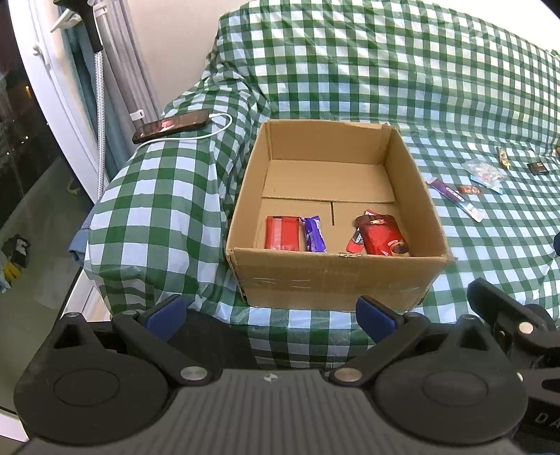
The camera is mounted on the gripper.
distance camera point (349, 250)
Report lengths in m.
0.413 m.
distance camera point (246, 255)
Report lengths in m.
0.305 m.
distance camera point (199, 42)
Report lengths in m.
0.776 m.
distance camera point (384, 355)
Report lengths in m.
0.066 m.
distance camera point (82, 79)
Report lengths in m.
0.591 m.
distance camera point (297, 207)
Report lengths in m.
0.490 m.
